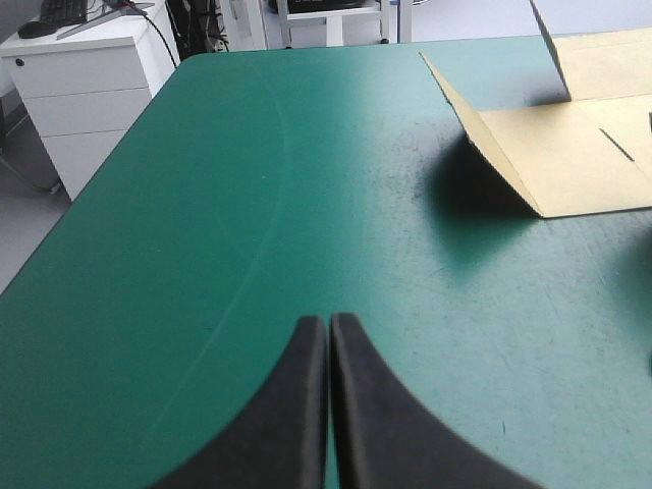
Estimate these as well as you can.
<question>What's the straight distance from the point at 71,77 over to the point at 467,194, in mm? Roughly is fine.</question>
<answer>roughly 1419 millimeters</answer>
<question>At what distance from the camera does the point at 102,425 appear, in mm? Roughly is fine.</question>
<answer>roughly 296 millimeters</answer>
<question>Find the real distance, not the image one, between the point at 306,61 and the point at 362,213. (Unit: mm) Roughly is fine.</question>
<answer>roughly 346 millimeters</answer>
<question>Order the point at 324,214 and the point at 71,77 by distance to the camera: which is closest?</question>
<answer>the point at 324,214</answer>
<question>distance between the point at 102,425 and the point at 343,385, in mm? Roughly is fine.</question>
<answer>roughly 264 millimeters</answer>
